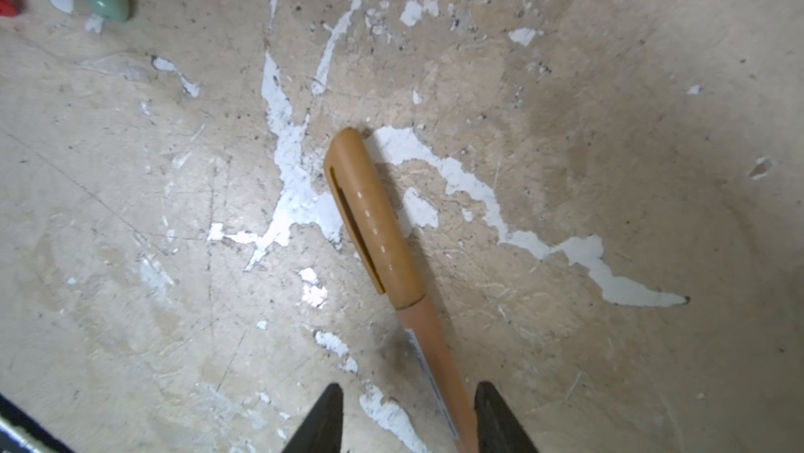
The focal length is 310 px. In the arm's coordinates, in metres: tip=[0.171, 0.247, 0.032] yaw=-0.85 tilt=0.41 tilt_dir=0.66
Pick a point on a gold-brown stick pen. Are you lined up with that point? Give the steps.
Gold-brown stick pen: pixel (440, 358)
Spot straight below the gripper: (406, 363)
Gap right in the image ~ 0.012 m
Gap up in the image ~ 0.007 m
Image right, in the arm's axes = (cos(yaw), sin(yaw)) = (cos(-0.85), sin(-0.85)) = (0.660, -0.751)
Image up, in the arm's axes = (-sin(yaw), cos(yaw)) = (0.751, 0.660)
Move = gap right * image right + gap up * image up = 0.012 * (0.660, -0.751) + 0.007 * (0.751, 0.660) = (0.013, -0.004) m
Goal = tip + move = (0.171, 0.247) + (0.013, -0.004) = (0.184, 0.243) m
Distance to move = sqrt(0.013**2 + (-0.004)**2) = 0.014 m
Lined up (within 0.02 m)? 0.014 < 0.02, so yes
